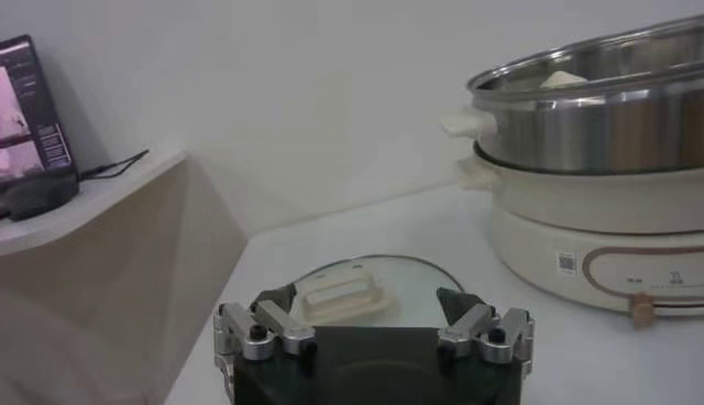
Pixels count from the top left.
Compute the depth of point (x=184, y=126) in camera coordinates. I need it in cm. -> 68.0cm.
Tell me: point (x=4, y=238) or point (x=262, y=269), which is nearer the camera? -> Point (x=4, y=238).
What depth does the camera see point (x=57, y=150) at (cm)? -> 63.9cm.
How far is point (x=57, y=150) from point (x=184, y=126) (cm)? -> 21.9cm.
Depth check: which is nearer the camera, point (x=483, y=166) or point (x=166, y=310)? -> Point (x=483, y=166).
